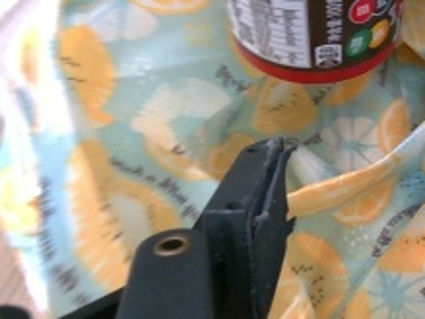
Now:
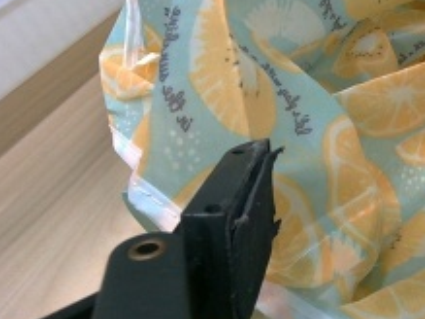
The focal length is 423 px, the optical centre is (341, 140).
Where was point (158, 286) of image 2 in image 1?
on the gripper
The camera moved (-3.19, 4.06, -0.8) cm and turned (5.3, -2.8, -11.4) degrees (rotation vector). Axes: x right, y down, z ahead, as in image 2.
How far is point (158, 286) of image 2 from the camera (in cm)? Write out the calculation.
In image 1: it moves with the camera, so can't triangulate
Depth by eye ≈ 5.6 cm
